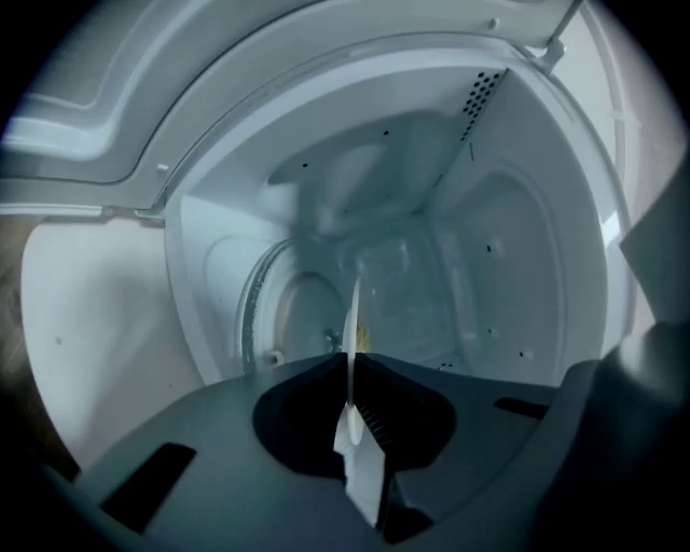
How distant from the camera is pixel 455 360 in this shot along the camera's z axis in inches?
9.74

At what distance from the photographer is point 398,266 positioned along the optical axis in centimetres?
29.0

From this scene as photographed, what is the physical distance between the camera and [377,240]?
0.294m

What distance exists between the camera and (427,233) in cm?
27.3

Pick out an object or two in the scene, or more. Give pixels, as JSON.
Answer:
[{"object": "white plate", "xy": [355, 306]}, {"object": "round turntable ring", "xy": [249, 314]}]

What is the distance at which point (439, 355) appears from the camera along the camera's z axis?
263 mm
